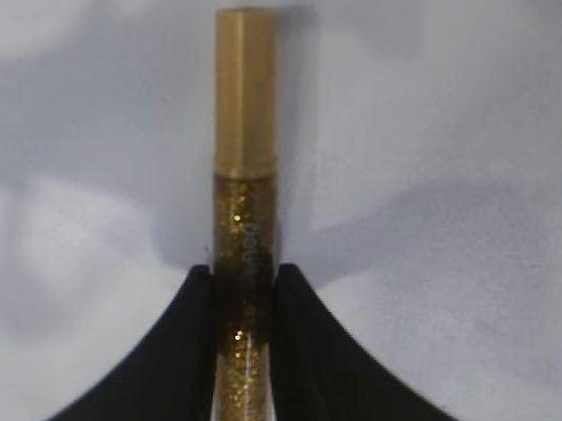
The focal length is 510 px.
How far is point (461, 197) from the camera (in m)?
0.116
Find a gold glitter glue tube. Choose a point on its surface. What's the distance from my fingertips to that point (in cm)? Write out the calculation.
Where the fingertips would meet: pixel (241, 280), depth ≈ 12.1 cm
Gold glitter glue tube: pixel (244, 181), depth ≈ 10.4 cm
Forward = object depth - fingertip depth = 10.4 - 12.1 = -1.7 cm
Right of the fingertips ≈ 0.1 cm
Down from the fingertips ≈ -2.4 cm
Distance = √(forward² + right² + down²) = √((-1.7)² + 0.1² + (-2.4)²) = 2.9 cm
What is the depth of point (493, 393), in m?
0.137
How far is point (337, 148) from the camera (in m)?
0.113
